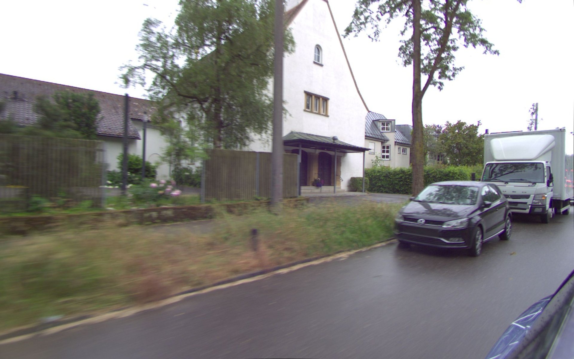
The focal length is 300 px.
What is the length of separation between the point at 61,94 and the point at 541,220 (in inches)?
913

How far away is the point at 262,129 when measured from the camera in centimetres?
1321

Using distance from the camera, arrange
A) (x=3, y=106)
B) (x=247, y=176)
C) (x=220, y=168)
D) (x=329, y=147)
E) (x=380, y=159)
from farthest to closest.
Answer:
(x=380, y=159)
(x=329, y=147)
(x=247, y=176)
(x=220, y=168)
(x=3, y=106)

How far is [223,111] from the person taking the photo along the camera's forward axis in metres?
11.1

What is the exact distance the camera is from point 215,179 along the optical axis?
920 centimetres

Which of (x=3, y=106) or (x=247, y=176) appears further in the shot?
(x=247, y=176)

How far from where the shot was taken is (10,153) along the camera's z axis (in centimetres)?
617

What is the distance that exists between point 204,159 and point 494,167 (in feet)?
37.2

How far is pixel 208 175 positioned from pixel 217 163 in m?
0.46

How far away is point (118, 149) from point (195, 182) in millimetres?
13278

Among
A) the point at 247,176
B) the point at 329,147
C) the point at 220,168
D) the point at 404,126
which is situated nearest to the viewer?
the point at 220,168

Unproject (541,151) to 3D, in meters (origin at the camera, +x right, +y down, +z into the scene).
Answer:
(9.11, -0.84, 10.44)

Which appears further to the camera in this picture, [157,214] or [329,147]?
[329,147]

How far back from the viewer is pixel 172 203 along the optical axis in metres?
9.00

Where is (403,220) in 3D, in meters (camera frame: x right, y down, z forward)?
(2.62, 0.92, 6.46)

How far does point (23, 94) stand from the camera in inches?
739

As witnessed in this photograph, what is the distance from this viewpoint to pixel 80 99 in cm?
1735

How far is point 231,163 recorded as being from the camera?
9.55 metres

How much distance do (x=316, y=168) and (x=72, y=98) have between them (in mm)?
14987

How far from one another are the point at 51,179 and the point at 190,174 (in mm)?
3431

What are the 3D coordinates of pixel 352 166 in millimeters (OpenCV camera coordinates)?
(5400, -705, 23037)

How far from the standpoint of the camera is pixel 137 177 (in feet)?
56.8

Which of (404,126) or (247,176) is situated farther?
(404,126)
